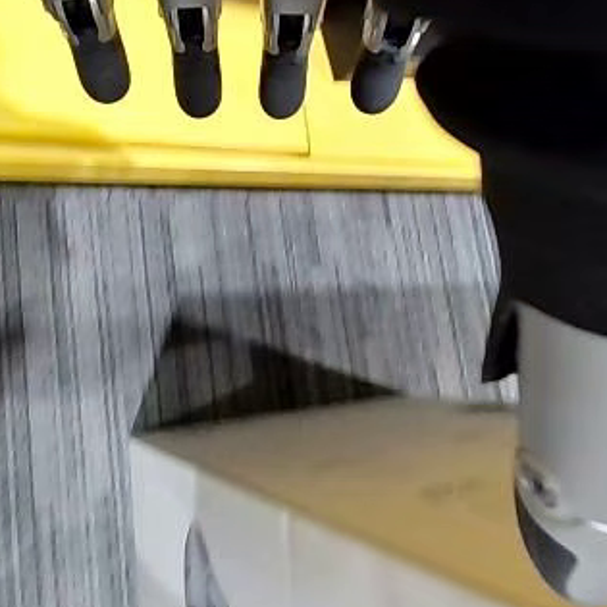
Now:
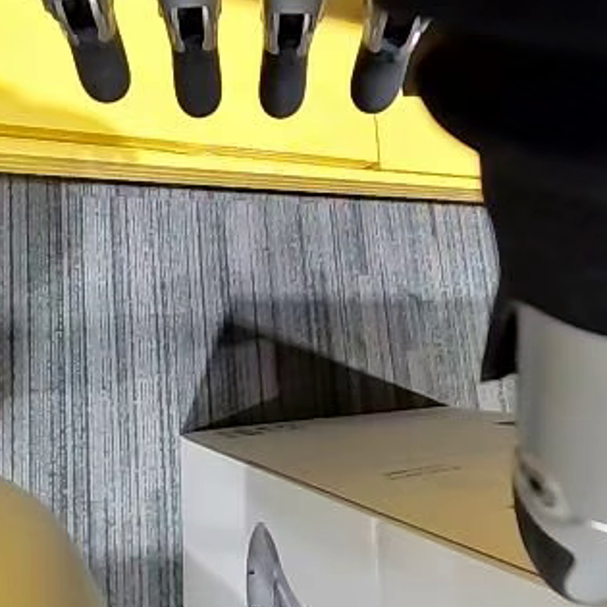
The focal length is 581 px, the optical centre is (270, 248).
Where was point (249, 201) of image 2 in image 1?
[199, 198]
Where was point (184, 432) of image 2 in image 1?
[132, 434]
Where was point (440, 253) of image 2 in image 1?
[394, 242]
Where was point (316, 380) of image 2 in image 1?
[270, 375]
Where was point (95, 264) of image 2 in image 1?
[33, 267]
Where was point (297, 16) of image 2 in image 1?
on the gripper
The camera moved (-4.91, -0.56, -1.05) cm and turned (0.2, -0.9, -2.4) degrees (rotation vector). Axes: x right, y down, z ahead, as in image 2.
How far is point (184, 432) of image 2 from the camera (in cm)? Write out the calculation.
In image 1: (132, 434)
Lens distortion: small
Corrected for the turn = (132, 434) rotated by (-0.2, 0.9, 2.4) degrees = (134, 430)
Shift in x = 134 - 184 = -50 px
Pixels from centre = 134 - 270 = -136 px
Depth = (focal length × move right - pixels from centre × move ahead) / shift = (581 × (-4.91) - (-136) × (-1.05)) / (-50) = (-2852.71 - 142.8) / (-50) = -2995.51 / (-50) = 59.9 cm
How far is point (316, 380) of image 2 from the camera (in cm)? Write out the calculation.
In image 1: (270, 375)
Lens distortion: small
Corrected for the turn = (270, 375) rotated by (-0.2, 0.9, 2.4) degrees = (274, 377)
Shift in x = 274 - 316 = -42 px
Pixels from centre = 274 - 270 = 4 px
Depth = (focal length × move right - pixels from centre × move ahead) / shift = (581 × (-4.91) - 4 × (-1.05)) / (-42) = (-2852.71 - (-4.2)) / (-42) = -2848.51 / (-42) = 67.8 cm
